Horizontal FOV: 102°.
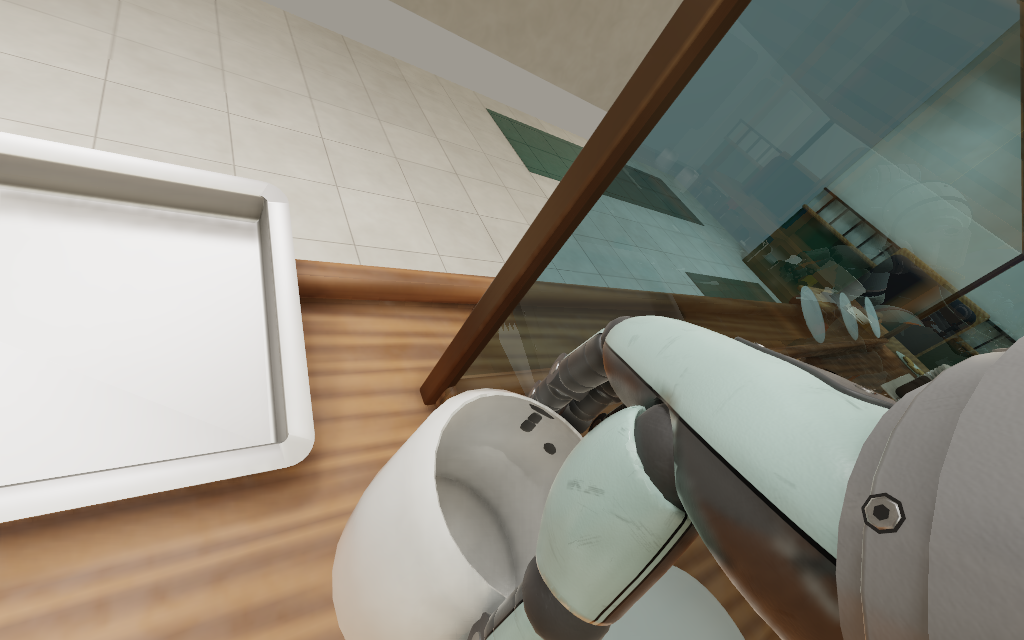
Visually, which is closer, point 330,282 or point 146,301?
point 146,301

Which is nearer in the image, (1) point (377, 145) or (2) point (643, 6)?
(1) point (377, 145)

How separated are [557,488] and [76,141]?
2.573 m

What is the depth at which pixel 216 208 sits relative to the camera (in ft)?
1.687

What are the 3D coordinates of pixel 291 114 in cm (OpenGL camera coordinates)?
(-141.2, 131.6, -266.9)

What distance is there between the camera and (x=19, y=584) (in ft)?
1.004

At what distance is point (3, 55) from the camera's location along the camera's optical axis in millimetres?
1829

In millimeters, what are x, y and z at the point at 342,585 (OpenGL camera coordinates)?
(-67, -105, -165)

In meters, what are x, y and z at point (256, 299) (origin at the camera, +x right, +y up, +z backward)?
(-0.309, 0.025, -0.504)

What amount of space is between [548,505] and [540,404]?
0.305ft

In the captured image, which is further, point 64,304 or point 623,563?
point 64,304

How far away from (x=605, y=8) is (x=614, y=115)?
27.352ft

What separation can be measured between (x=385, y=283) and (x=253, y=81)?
293.7cm

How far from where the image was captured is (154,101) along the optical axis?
2118 millimetres

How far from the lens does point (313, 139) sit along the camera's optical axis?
2613 mm

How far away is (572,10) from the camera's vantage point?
6.679 metres

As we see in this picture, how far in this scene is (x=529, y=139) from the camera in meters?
4.784

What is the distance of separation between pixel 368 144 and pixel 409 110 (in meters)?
0.948

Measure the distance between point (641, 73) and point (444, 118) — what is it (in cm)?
406.2

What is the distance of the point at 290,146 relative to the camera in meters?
2.448

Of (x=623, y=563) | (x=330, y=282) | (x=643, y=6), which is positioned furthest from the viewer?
(x=643, y=6)

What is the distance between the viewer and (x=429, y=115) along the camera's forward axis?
12.432 feet

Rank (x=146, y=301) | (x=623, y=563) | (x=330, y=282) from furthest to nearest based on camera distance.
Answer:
(x=330, y=282) → (x=146, y=301) → (x=623, y=563)
